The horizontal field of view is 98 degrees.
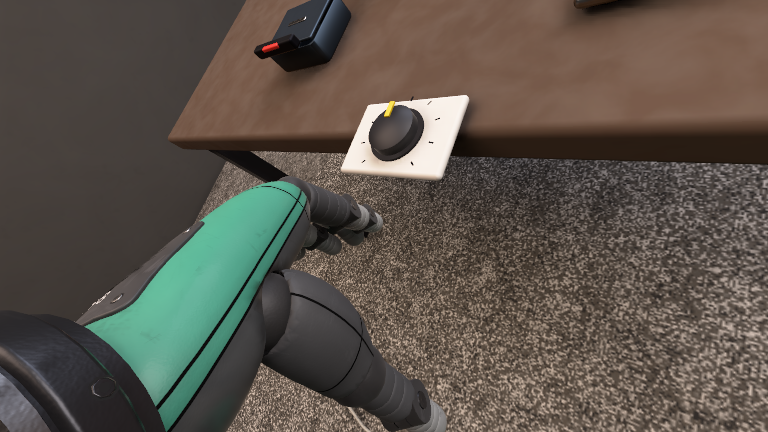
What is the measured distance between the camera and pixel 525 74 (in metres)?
0.302

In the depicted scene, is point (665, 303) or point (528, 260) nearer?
point (665, 303)

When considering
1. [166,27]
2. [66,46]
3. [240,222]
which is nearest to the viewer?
[240,222]

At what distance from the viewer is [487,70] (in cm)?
32.9

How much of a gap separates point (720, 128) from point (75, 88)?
245.4 centimetres

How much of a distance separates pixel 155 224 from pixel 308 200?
2411 mm

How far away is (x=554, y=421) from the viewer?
79.1 cm

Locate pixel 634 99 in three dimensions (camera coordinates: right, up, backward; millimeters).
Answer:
(179, 83, -240)

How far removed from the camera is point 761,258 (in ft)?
2.319

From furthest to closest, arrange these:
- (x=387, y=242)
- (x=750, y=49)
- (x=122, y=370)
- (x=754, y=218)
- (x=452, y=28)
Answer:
1. (x=387, y=242)
2. (x=754, y=218)
3. (x=452, y=28)
4. (x=750, y=49)
5. (x=122, y=370)

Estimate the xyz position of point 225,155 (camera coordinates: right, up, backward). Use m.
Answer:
(-0.415, 0.159, -0.881)

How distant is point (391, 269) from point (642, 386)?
2.452ft

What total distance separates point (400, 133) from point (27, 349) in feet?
0.956

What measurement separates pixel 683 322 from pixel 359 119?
834mm

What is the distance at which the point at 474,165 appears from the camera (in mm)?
1200

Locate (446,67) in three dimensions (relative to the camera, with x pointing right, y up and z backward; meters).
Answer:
(0.068, 0.161, -0.364)

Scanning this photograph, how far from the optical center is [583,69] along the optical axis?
27.2 cm

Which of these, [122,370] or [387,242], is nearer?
[122,370]

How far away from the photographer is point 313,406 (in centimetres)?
117.6

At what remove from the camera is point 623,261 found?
0.840m

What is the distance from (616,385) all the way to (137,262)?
95.22 inches

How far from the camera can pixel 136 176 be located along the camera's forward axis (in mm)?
1997

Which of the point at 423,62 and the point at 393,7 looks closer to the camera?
the point at 423,62
